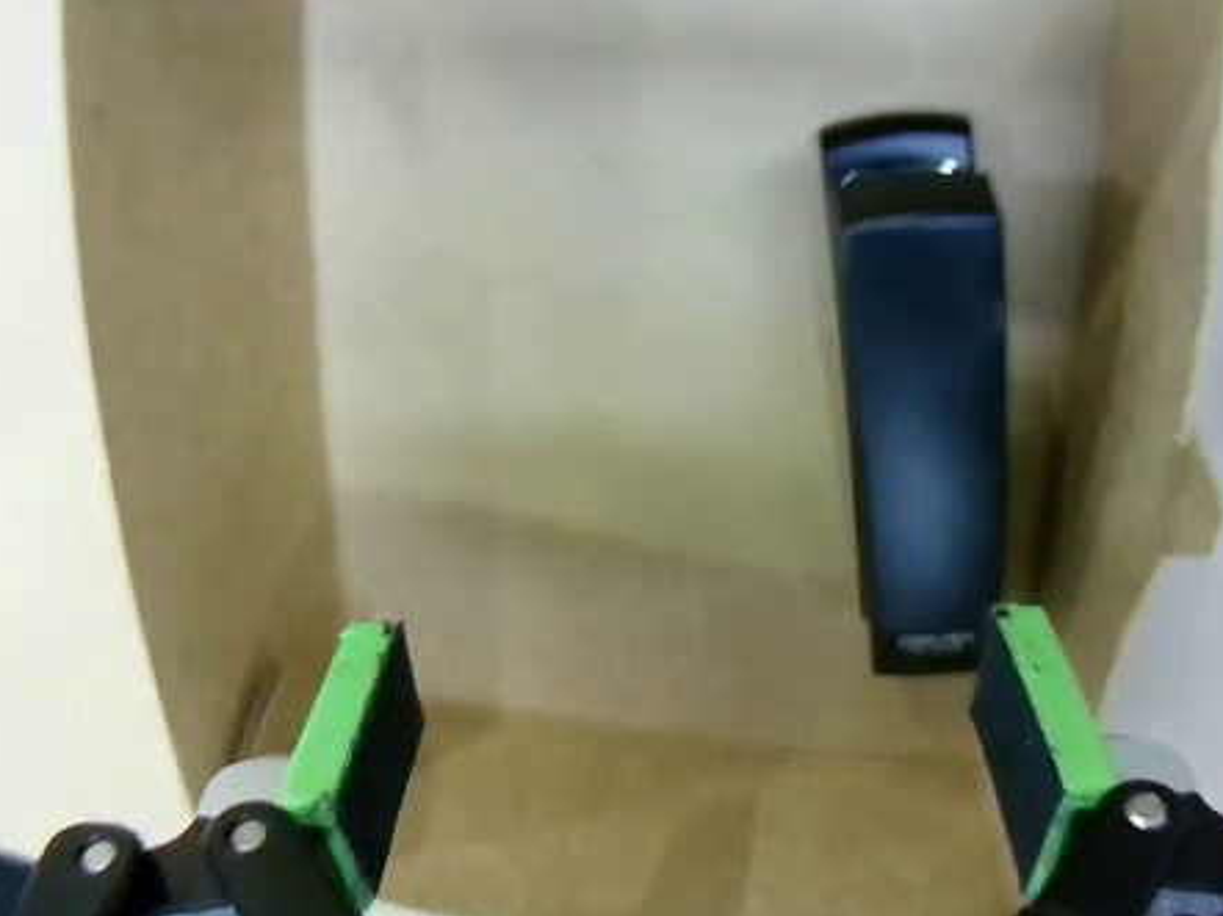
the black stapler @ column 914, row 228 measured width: 2.8 centimetres
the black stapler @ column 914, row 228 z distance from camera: 15.6 centimetres
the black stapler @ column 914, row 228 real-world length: 12.1 centimetres
